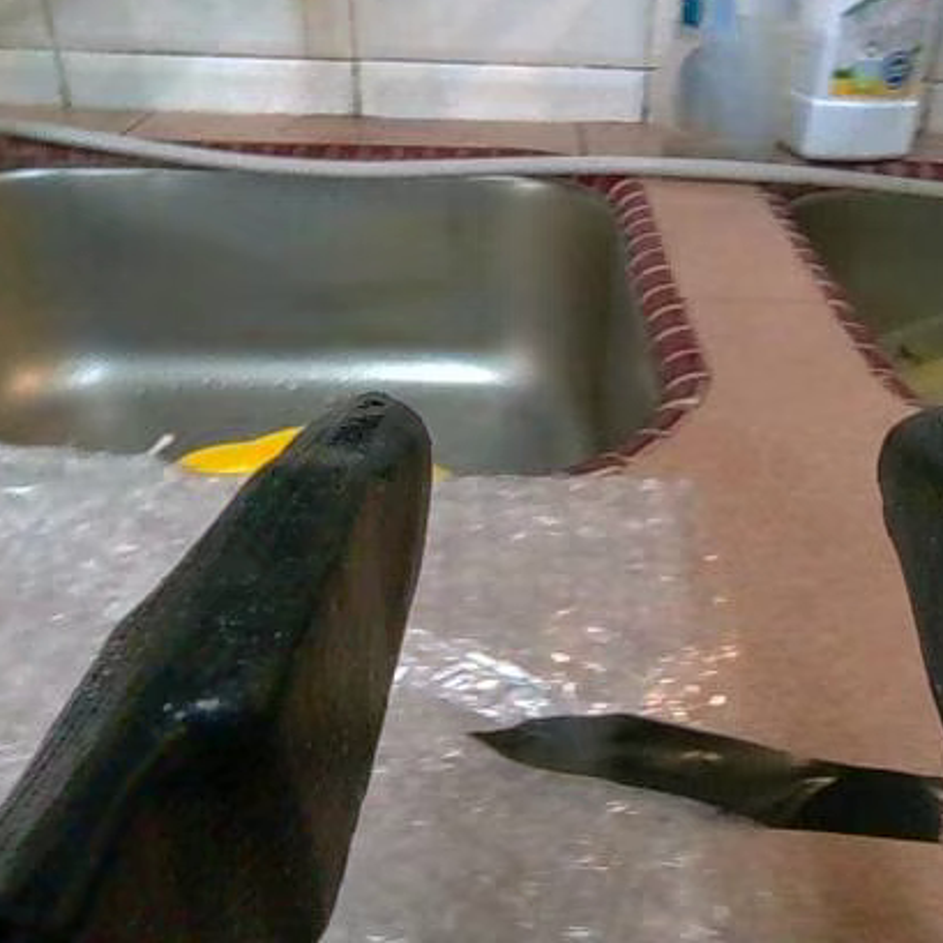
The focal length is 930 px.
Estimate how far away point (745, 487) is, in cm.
28.3
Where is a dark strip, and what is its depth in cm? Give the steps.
Location: (720, 771)
Endpoints: (705, 802), (719, 734)
Size in the image = √((719 - 705)² + (802 - 734)²) = 69 px
Real size ≈ 1.5 cm
Depth = focal length · real size / size in the image = 930 · 1.5 / 69 = 20.2 cm
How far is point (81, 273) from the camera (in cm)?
56.8
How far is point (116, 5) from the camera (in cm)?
58.2
